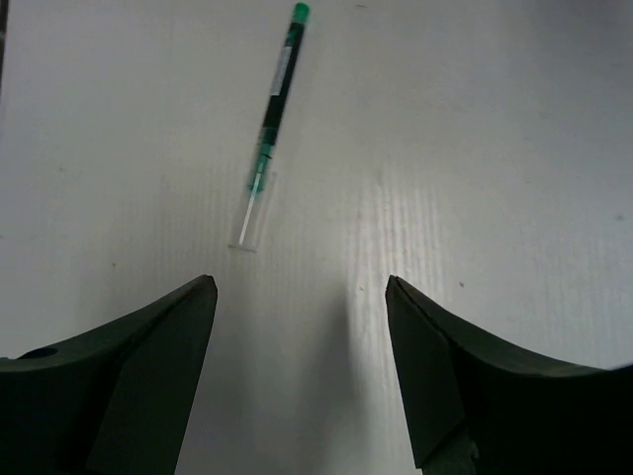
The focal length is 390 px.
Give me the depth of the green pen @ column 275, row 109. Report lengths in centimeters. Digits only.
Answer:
20.8
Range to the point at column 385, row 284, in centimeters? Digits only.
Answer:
20.3
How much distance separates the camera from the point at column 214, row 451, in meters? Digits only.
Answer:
0.189
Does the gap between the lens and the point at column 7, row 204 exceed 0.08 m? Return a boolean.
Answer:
True
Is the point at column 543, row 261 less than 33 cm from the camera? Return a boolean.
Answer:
True
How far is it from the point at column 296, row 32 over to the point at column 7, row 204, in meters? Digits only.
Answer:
0.181
